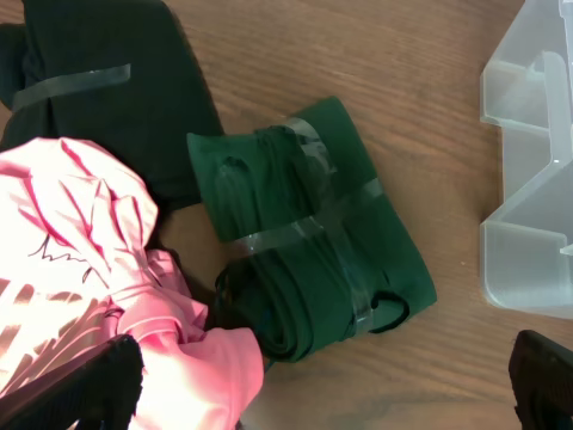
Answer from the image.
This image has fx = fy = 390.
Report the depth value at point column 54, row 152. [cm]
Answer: 24.7 cm.
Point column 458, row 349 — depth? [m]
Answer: 0.279 m.
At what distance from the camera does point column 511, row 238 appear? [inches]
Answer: 10.3 in.
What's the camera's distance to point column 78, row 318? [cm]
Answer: 23.2 cm.
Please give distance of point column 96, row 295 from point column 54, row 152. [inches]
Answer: 3.6 in.
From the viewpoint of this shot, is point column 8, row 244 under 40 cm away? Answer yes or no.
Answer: Yes.
